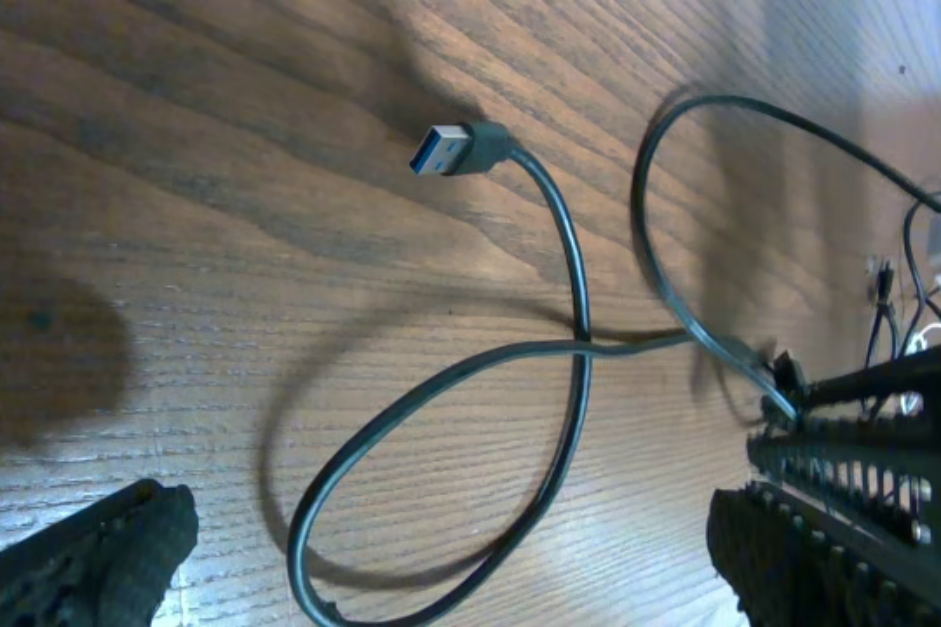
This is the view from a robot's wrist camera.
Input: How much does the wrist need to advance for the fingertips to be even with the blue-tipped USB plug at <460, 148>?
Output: 7.9 centimetres
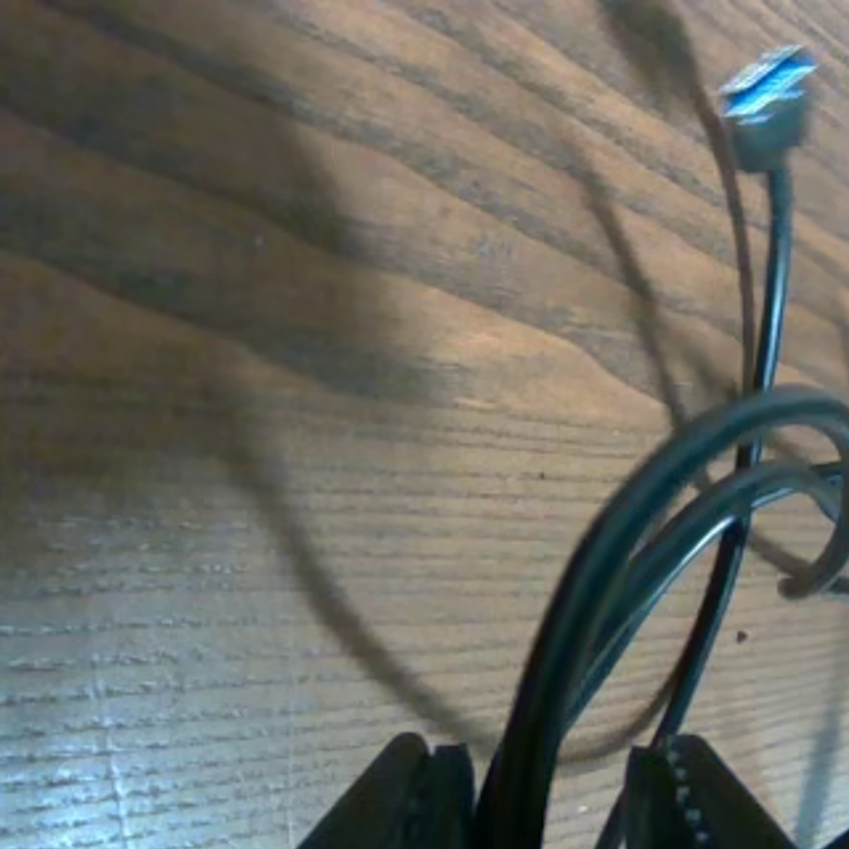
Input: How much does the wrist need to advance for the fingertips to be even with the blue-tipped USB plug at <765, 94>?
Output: 14.0 centimetres
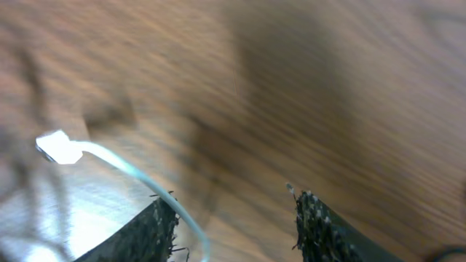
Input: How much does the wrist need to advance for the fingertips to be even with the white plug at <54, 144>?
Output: 4.6 centimetres
